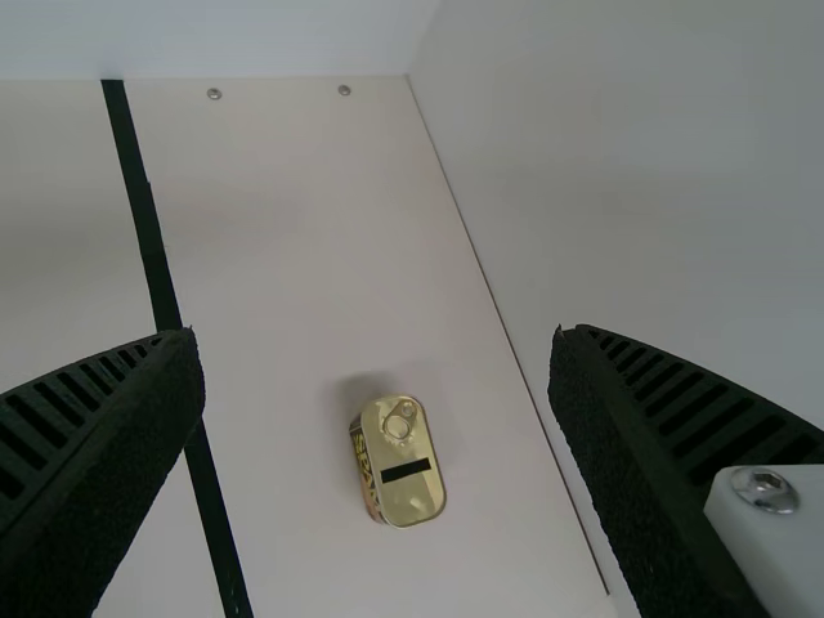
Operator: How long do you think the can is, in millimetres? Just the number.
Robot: 99
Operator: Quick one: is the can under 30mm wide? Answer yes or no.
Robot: no
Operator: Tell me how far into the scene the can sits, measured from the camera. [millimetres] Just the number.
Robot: 397
